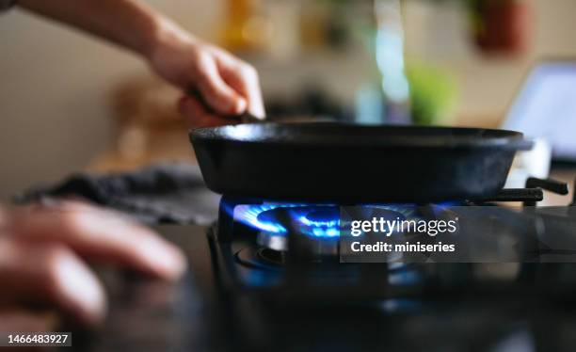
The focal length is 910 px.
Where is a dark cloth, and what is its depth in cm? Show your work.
Pixel: (142, 193)
Endpoints: (16, 197), (219, 199)
Size in pixels = √((219 - 16)² + (199 - 197)²) = 203 px
Actual size ≈ 22.3 cm
Depth = focal length × actual size / size in pixels = 910 × 22.3 / 203 = 100.0 cm
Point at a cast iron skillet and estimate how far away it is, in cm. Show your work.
Pixel: (354, 162)
Endpoints: (199, 159), (529, 148)
Size in pixels = √((529 - 199)² + (159 - 148)²) = 330 px
Actual size ≈ 23.5 cm
Depth = focal length × actual size / size in pixels = 910 × 23.5 / 330 = 64.8 cm
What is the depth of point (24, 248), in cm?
51.3
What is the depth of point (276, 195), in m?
0.664
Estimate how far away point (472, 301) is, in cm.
61.9
